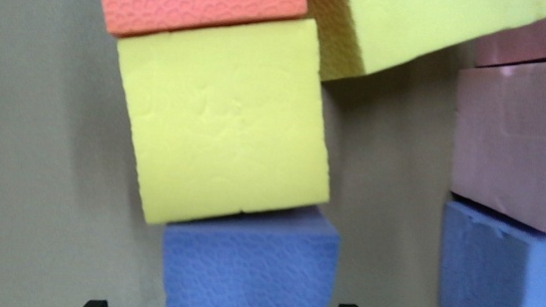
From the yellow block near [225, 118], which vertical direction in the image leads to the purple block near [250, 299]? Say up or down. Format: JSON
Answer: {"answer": "down"}
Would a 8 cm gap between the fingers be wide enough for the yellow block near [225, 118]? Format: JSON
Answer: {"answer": true}
